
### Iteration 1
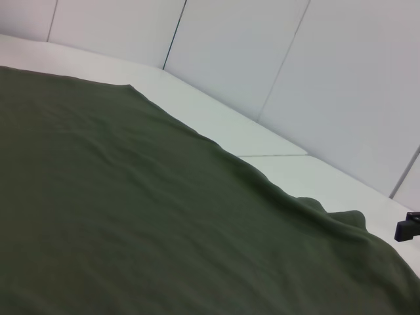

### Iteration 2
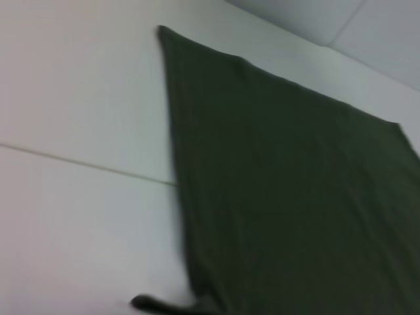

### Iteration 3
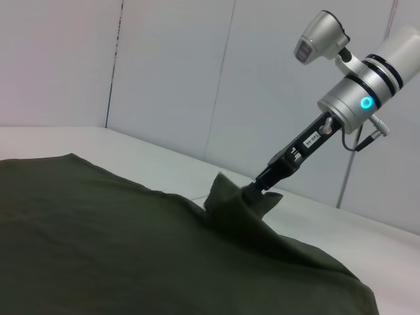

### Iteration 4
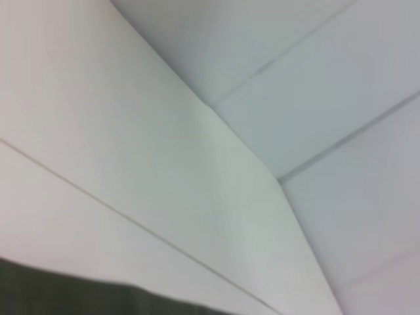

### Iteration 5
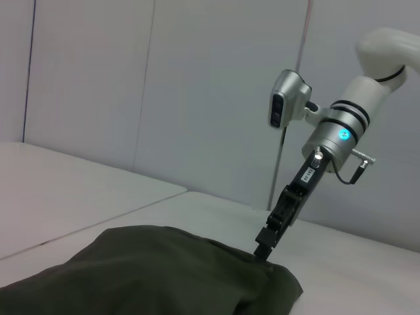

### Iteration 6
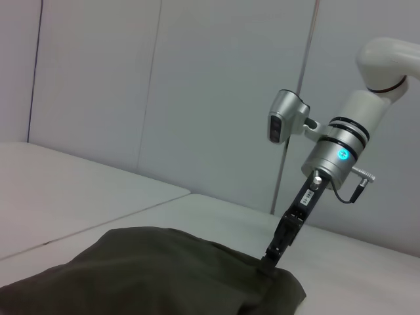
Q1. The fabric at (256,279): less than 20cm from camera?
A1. no

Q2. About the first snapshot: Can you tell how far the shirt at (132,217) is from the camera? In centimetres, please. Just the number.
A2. 38.6

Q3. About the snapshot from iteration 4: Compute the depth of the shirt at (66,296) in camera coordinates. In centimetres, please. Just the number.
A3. 27.7

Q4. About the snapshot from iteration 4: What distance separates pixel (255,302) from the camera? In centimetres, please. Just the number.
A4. 56.1

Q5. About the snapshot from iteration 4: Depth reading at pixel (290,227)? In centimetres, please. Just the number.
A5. 105.3

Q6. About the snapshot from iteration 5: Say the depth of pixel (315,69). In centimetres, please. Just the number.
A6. 85.5

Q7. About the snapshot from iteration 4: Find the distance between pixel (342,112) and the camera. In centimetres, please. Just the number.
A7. 115.0

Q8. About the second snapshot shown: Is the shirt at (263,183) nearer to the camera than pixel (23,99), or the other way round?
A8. pixel (23,99)

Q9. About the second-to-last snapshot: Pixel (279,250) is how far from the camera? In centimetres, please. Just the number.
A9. 68.6

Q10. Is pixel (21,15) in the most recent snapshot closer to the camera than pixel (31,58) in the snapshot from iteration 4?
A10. no

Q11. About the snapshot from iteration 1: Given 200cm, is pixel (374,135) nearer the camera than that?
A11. yes

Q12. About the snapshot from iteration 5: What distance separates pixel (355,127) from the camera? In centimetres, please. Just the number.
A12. 56.2

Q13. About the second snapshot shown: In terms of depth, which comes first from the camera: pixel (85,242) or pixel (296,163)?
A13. pixel (85,242)

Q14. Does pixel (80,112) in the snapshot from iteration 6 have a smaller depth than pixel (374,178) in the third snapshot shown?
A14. no

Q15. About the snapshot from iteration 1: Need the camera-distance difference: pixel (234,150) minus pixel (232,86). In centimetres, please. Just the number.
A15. -37.5

